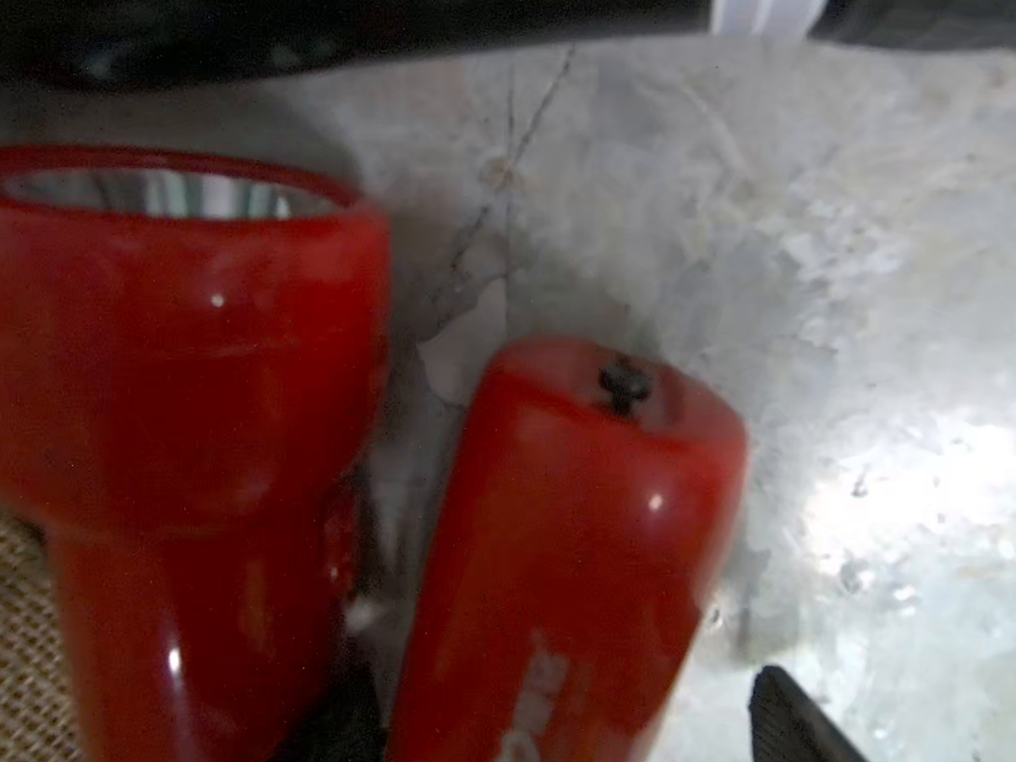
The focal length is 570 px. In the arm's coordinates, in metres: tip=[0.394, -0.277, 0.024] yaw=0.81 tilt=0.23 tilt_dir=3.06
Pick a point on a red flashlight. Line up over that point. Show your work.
Red flashlight: at (151, 302)
Where the gripper would land: (570, 634)
Gap right in the image ≈ -0.034 m
Gap up in the image ≈ 0.066 m
Image right, in the arm's axes = (cos(yaw), sin(yaw)) = (cos(0.81), sin(0.81)) = (0.689, 0.724)
Image up, in the arm's axes = (-sin(yaw), cos(yaw)) = (-0.724, 0.689)
Move = gap right × image right + gap up × image up = -0.034 × (0.689, 0.724) + 0.066 × (-0.724, 0.689) = (-0.071, 0.021) m
Target = tip + move = (0.394, -0.277) + (-0.071, 0.021) = (0.323, -0.256) m
Length of the move = √((-0.071)² + 0.021²) = 0.074 m
Already lined up (within 0.02 m)? 0.074 ≥ 0.02, so no
